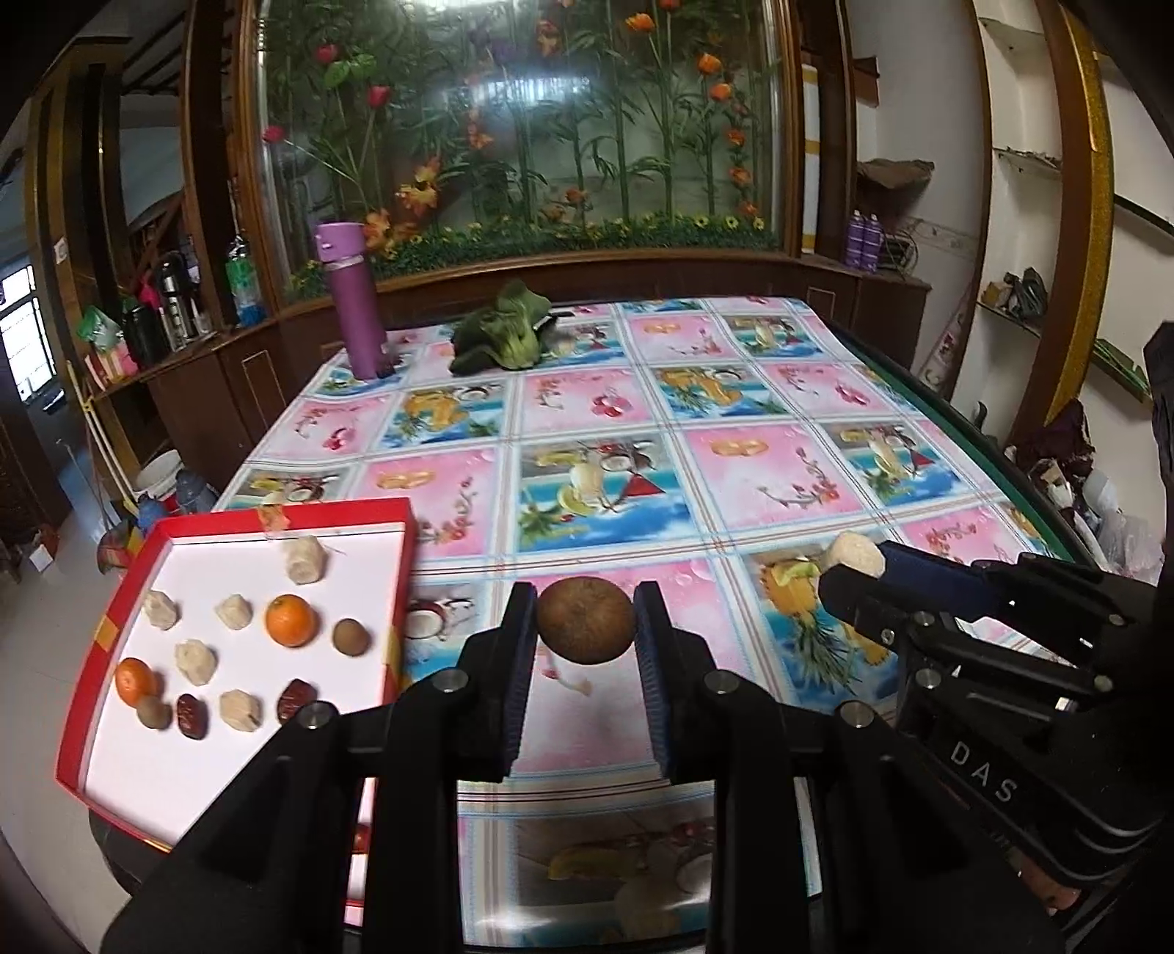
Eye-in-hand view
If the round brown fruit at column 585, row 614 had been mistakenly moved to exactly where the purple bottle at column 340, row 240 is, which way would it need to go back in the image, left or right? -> right
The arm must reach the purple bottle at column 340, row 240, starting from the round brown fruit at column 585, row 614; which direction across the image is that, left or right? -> left
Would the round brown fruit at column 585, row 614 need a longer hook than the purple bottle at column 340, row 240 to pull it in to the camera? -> no
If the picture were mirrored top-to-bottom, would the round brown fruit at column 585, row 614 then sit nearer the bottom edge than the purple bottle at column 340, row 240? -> no
